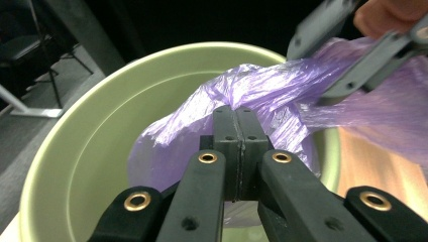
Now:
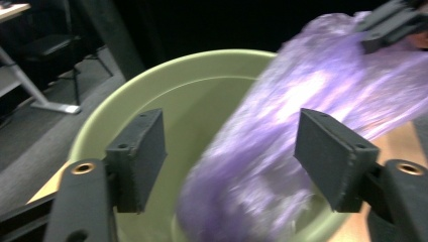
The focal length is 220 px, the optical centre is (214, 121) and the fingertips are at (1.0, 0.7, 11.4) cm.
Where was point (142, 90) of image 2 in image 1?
[107, 98]
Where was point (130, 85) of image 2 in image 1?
[92, 94]
